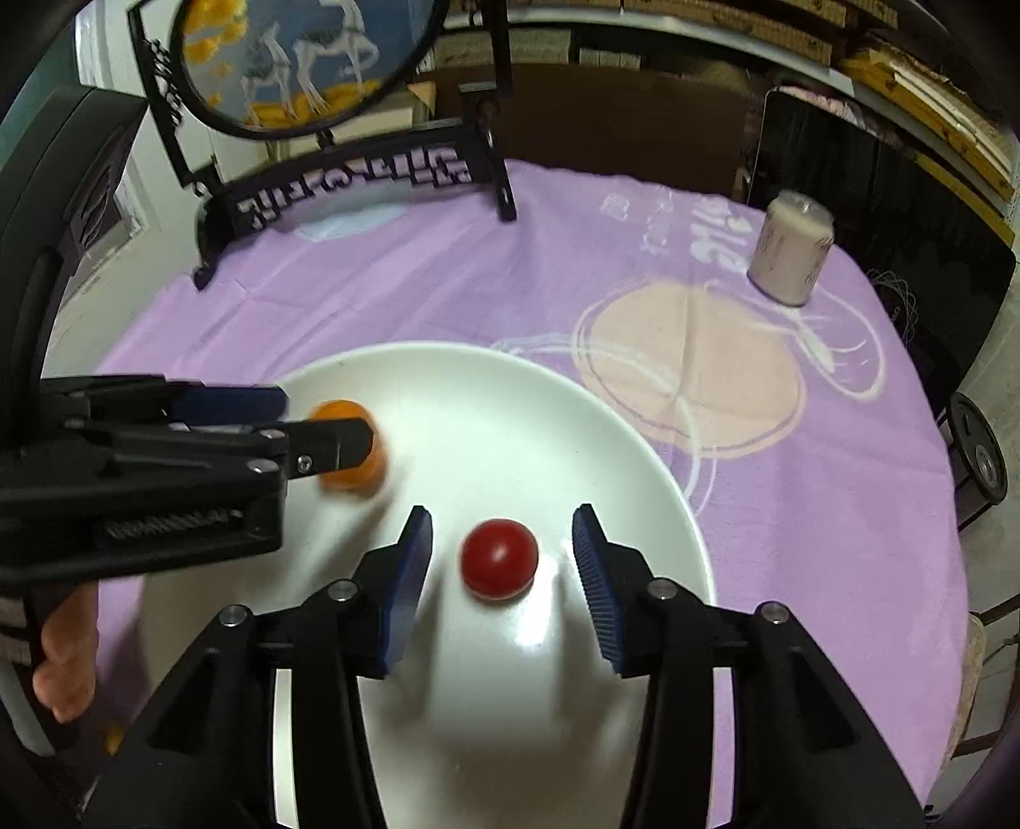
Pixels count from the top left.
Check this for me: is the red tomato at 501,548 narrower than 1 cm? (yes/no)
no
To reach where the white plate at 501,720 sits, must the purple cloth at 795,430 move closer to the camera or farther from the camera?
closer
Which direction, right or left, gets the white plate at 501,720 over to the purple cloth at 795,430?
right
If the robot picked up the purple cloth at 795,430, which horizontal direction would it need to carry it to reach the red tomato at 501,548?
left
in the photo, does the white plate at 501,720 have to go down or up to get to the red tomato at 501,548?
up
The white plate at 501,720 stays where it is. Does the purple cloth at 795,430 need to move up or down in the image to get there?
down
